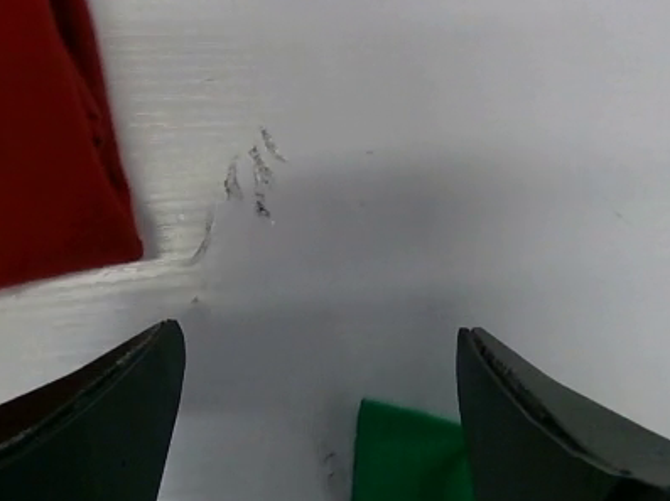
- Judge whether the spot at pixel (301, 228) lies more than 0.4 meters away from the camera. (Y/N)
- N.
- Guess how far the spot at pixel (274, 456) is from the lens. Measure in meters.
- 0.190 meters.
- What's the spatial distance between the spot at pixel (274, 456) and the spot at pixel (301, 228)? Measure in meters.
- 0.066 meters.
